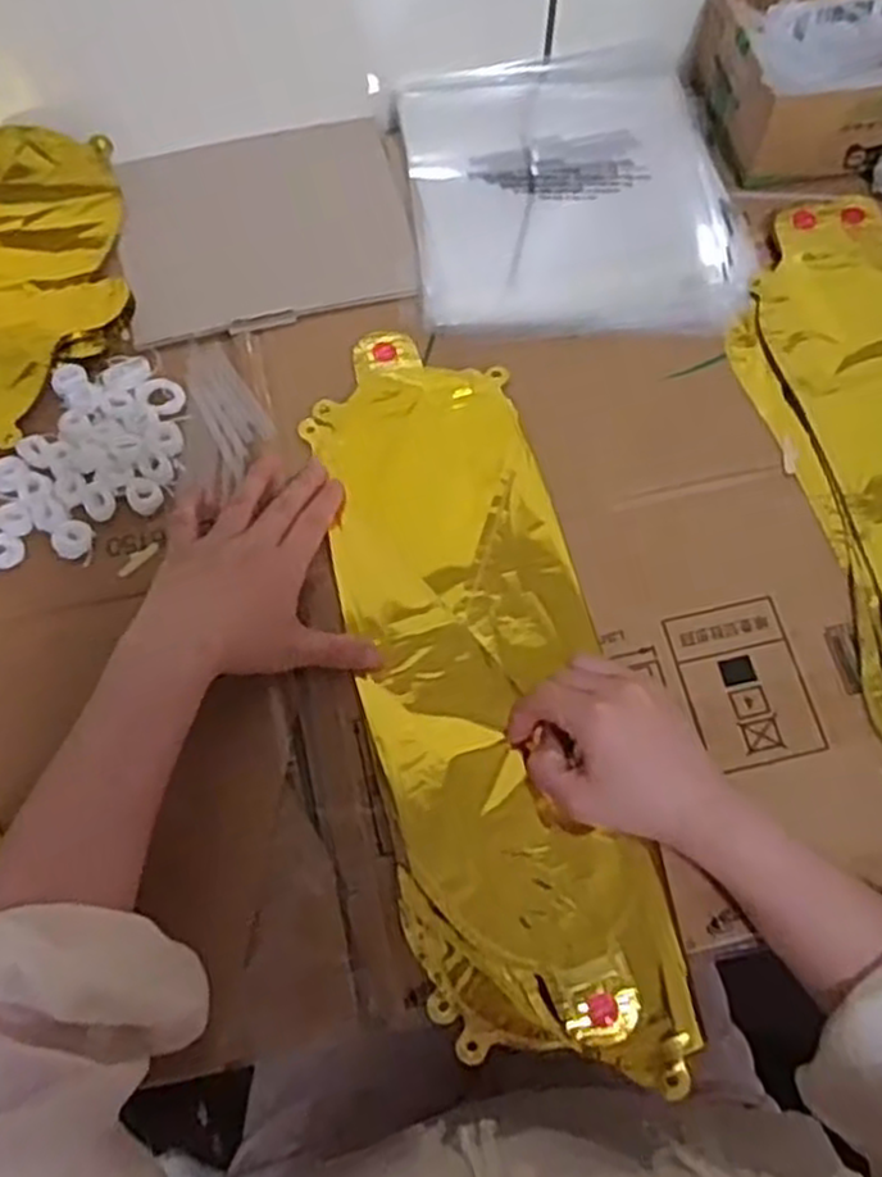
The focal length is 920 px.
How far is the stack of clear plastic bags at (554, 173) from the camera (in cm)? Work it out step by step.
Edge pixels: (410, 215), (741, 218)
True size ≈ 22.7 cm
Size in the image = √((741 − 410)² + (218 − 215)²) = 331 px
Distance from the camera = focal length × true size / size in the image = 920 × 22.7 / 331 = 63.1 cm
